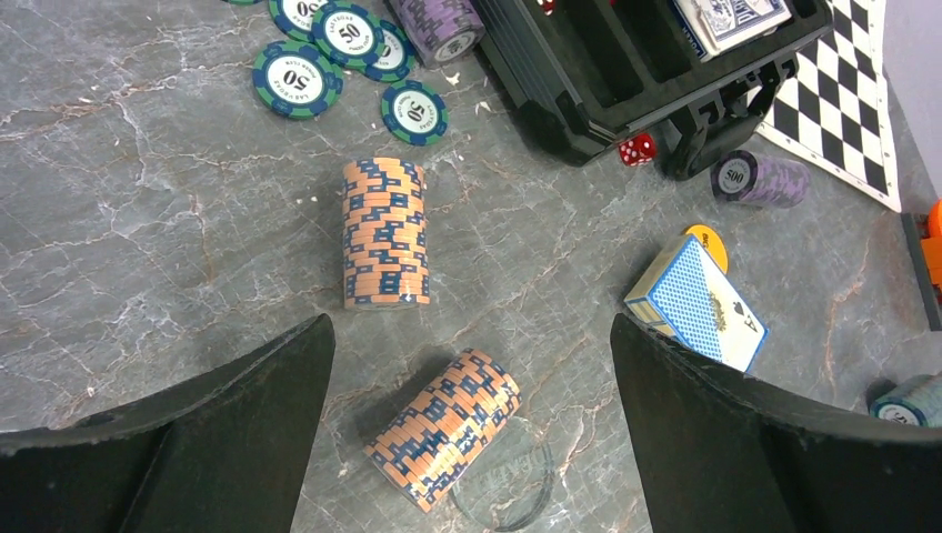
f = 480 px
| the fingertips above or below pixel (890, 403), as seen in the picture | above |
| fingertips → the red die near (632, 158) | 240mm |
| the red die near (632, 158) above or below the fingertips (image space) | above |
